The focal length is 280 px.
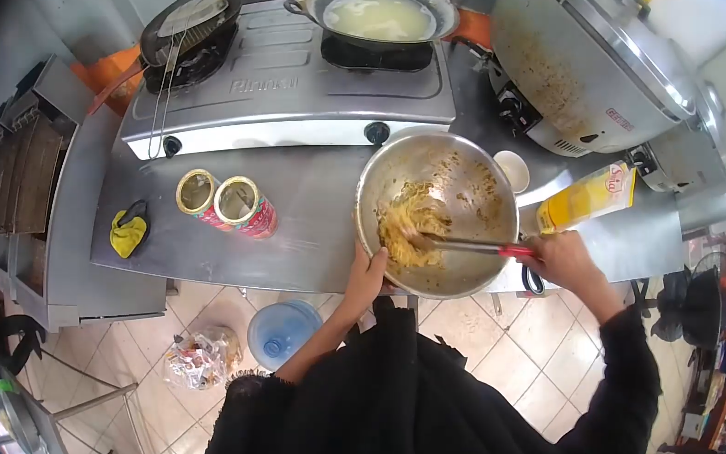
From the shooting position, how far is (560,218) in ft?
1.591

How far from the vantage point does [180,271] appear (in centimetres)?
48.4

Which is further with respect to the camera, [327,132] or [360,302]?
[327,132]

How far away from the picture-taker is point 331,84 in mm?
452

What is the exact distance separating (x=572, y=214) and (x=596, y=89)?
26.4 cm

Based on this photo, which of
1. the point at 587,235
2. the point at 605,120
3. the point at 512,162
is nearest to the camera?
the point at 605,120

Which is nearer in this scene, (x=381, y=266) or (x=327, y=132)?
(x=381, y=266)

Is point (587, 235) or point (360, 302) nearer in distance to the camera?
point (360, 302)

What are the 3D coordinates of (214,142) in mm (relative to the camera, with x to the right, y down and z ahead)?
(-300, -171, 500)

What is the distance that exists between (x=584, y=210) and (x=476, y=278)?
277 millimetres

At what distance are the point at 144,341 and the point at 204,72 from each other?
4.729 feet

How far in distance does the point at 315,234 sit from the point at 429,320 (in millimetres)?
970

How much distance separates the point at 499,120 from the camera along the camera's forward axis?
1.984 ft

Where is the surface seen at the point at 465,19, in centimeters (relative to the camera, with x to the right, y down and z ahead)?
(29.5, -61.6, 63.0)

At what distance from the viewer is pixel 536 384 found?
1.153 metres

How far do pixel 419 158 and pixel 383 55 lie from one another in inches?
8.24

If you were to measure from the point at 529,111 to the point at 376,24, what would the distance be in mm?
347

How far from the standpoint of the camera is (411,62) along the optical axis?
0.459 meters

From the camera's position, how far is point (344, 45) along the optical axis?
45.1 cm

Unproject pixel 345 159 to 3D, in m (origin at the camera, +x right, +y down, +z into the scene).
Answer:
(-0.033, -0.130, 0.535)

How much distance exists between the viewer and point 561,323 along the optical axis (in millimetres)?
1284

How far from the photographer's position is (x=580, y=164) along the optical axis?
0.578 metres

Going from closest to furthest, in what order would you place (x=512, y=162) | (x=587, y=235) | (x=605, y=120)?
(x=605, y=120) → (x=512, y=162) → (x=587, y=235)
